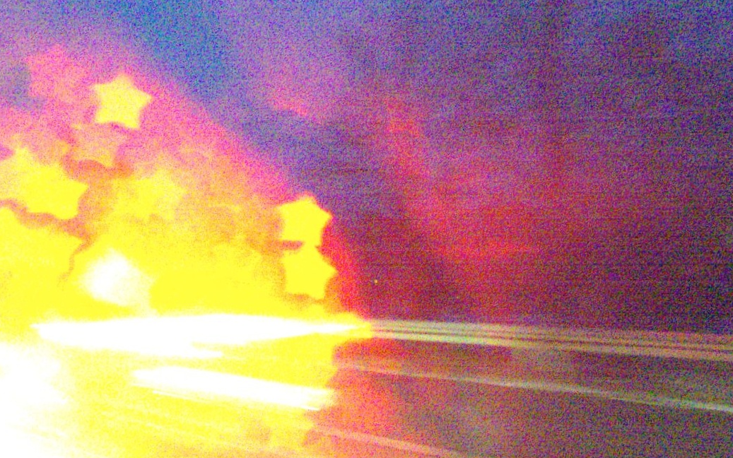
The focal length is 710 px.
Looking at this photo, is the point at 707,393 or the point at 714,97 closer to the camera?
the point at 707,393

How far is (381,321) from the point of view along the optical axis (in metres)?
3.81

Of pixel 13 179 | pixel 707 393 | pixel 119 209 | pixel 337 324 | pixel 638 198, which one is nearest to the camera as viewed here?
pixel 337 324

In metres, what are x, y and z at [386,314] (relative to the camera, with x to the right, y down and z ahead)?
(0.11, 0.46, 3.90)

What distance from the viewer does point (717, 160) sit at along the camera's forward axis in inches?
975

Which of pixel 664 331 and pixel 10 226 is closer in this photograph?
pixel 664 331

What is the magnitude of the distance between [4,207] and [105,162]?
1546cm

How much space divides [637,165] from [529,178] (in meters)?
4.64

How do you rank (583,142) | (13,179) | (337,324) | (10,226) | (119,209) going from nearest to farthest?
1. (337,324)
2. (583,142)
3. (13,179)
4. (10,226)
5. (119,209)

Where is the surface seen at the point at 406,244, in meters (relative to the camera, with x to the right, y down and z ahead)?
(1.65, 0.67, 29.98)

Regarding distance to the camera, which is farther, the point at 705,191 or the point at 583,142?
the point at 583,142

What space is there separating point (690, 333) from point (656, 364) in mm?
584

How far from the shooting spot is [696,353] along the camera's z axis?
322 inches

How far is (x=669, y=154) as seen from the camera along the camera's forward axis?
23791mm

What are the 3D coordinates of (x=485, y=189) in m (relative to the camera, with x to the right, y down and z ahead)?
(5.22, -1.66, 31.29)

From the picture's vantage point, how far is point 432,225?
30932 mm

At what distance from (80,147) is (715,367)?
59237mm

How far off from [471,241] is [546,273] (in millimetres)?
3094

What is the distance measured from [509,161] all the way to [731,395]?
58.6 feet

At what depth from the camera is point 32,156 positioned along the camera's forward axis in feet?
198

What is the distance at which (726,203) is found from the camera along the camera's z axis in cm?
2593

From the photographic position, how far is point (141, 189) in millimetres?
62494

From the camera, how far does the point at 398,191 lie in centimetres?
3103
